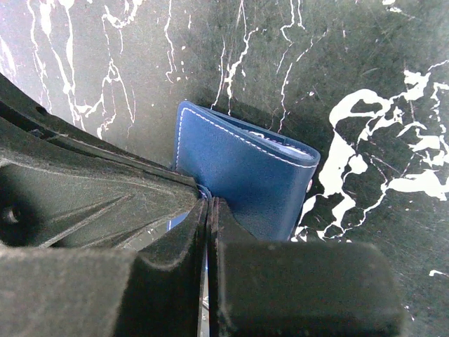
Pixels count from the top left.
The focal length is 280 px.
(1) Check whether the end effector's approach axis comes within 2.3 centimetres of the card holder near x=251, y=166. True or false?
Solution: False
